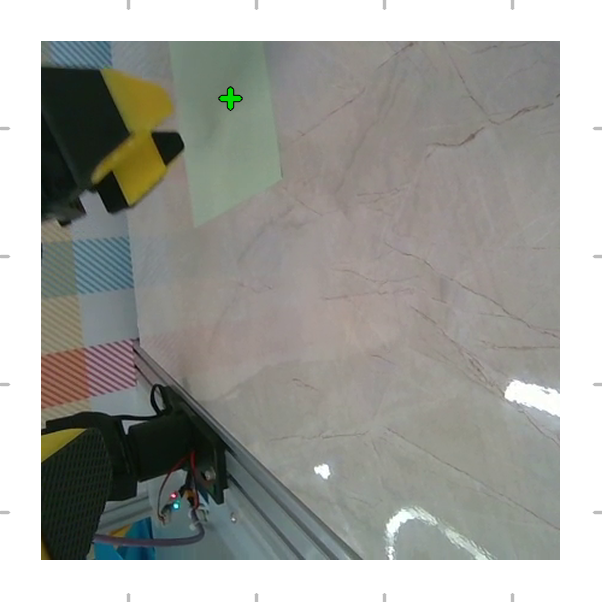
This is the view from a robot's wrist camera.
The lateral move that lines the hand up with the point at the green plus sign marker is 80 mm left.
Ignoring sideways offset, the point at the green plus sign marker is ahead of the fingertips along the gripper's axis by 320 mm.
